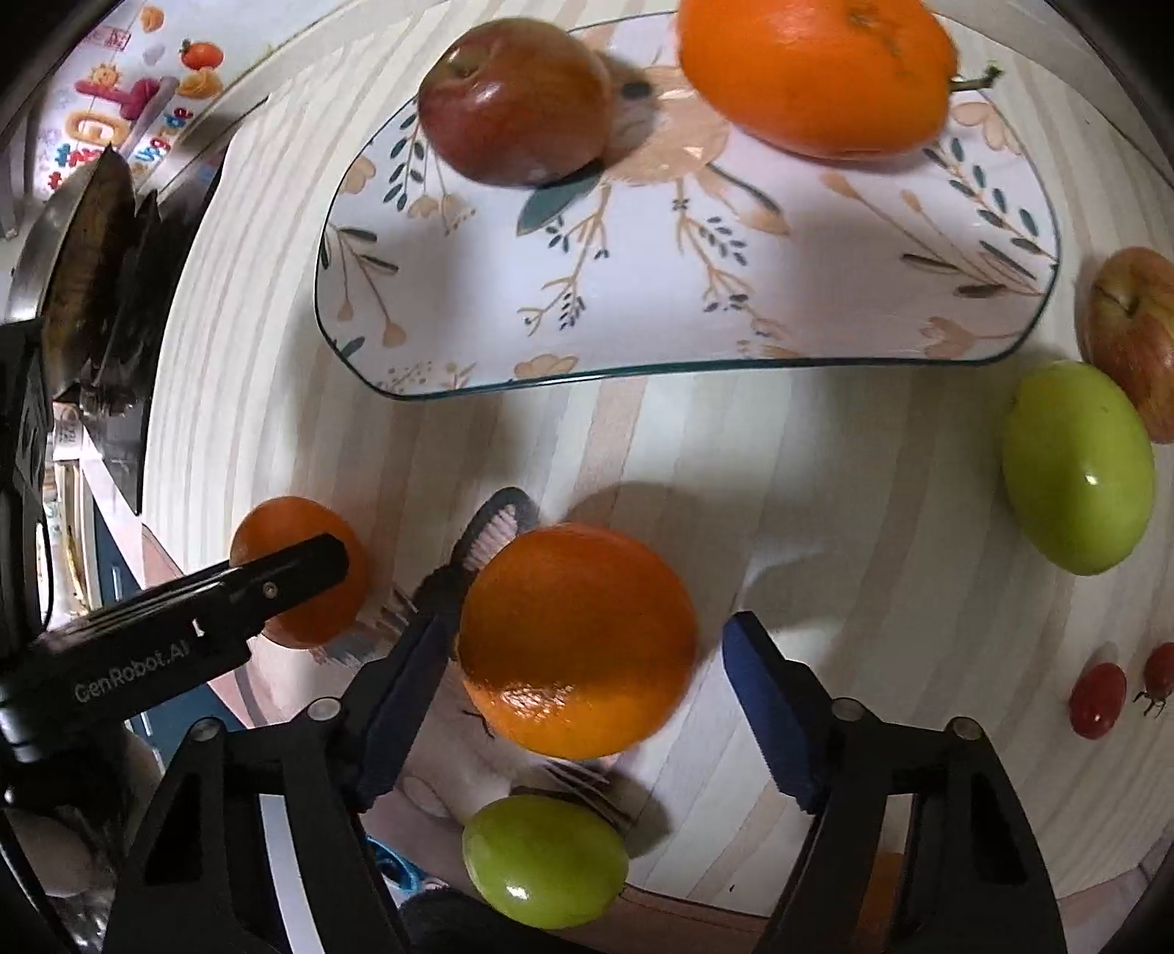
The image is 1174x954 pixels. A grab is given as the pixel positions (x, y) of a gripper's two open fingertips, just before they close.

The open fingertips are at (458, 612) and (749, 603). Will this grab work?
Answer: Yes

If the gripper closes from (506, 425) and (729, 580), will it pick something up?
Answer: No

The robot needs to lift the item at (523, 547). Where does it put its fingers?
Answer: [[489, 530], [696, 727]]

